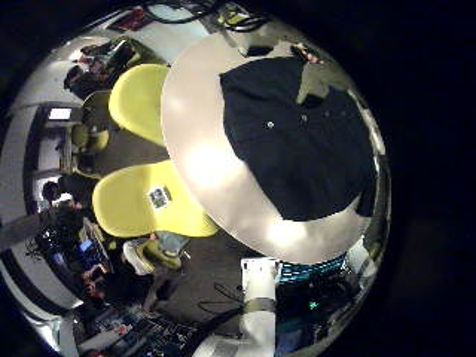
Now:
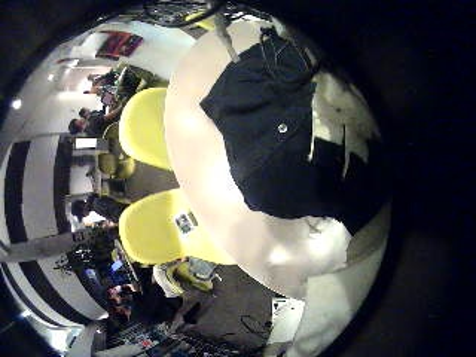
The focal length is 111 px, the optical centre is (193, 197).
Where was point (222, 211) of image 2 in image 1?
[204, 176]
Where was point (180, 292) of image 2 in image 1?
[151, 269]
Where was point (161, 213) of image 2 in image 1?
[135, 187]
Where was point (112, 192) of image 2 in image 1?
[80, 167]
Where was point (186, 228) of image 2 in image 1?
[160, 202]
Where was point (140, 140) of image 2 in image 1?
[130, 109]
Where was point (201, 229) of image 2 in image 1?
[175, 203]
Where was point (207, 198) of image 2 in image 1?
[192, 164]
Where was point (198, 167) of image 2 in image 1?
[188, 138]
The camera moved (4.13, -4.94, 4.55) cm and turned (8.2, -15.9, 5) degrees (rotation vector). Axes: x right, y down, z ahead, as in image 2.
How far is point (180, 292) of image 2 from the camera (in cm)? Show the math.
In image 1: (151, 269)
Lens distortion: too large to triangulate
Depth ≈ 94.0 cm
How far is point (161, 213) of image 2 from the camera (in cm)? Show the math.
In image 1: (135, 187)
Lens distortion: small
With the camera's turn undone = (135, 187) rotated by (-8.2, 15.9, -5) degrees = (170, 207)
Shift in x = 170 - 161 = 9 px, too small to triangulate
Depth ≈ 75.3 cm
